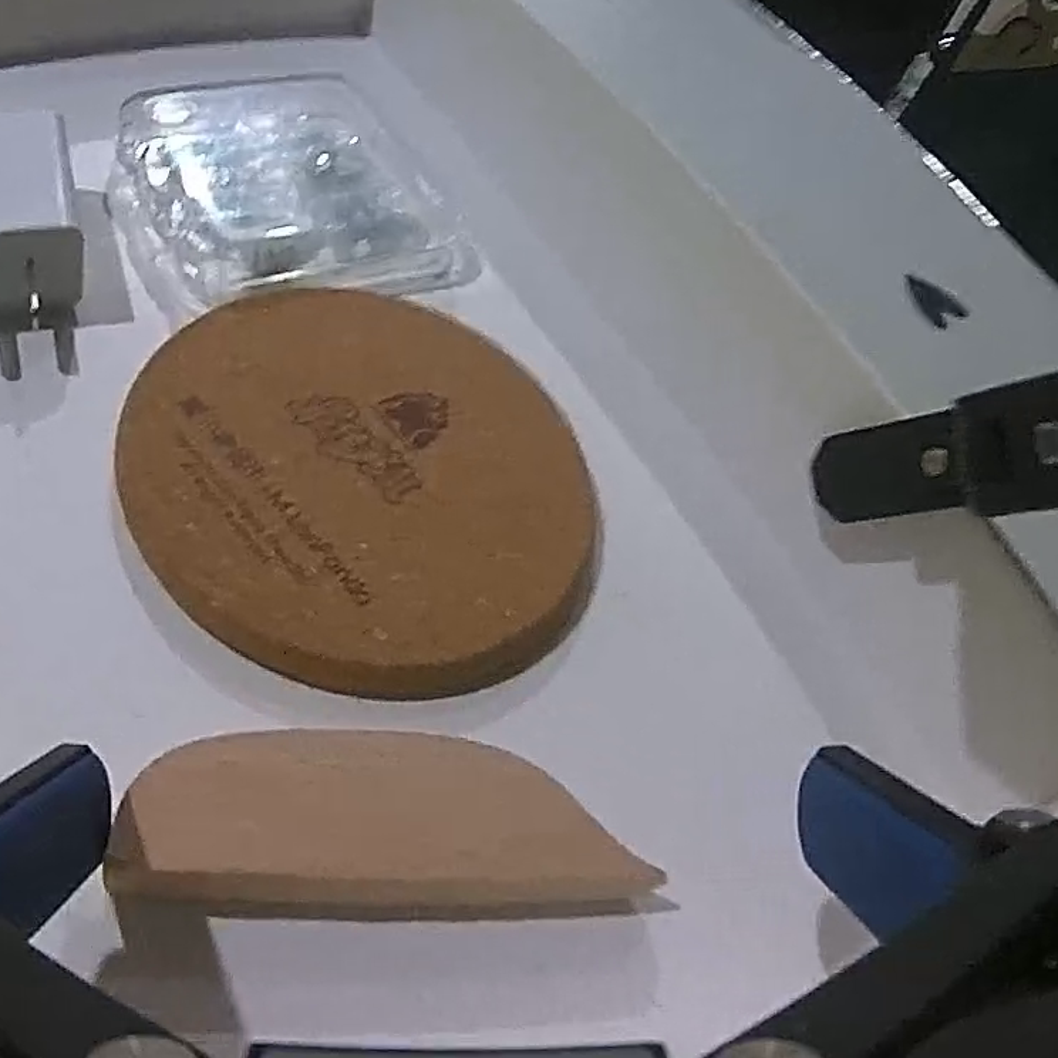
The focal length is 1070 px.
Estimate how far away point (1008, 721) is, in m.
0.19
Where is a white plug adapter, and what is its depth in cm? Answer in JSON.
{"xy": [2, 250], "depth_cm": 20.0}
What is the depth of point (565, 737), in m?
0.19
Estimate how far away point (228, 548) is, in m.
0.19
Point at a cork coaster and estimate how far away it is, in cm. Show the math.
Pixel: (350, 488)
Opposite edges: (116, 445), (594, 540)
Size in the image = sqrt((594 - 116)^2 + (540 - 445)^2) = 487 px
Actual size: about 9.6 cm
Distance from the camera = focal length * actual size / size in the image = 1070 * 9.6 / 487 = 21.1 cm
